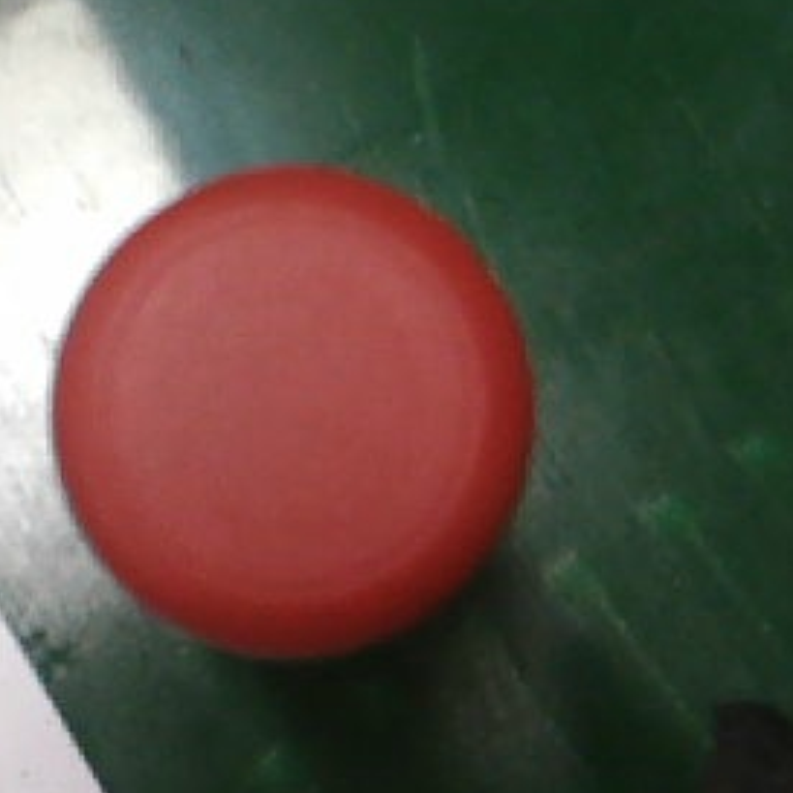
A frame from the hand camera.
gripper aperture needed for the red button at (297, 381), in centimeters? 3 centimeters
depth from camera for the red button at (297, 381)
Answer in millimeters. 100 millimeters
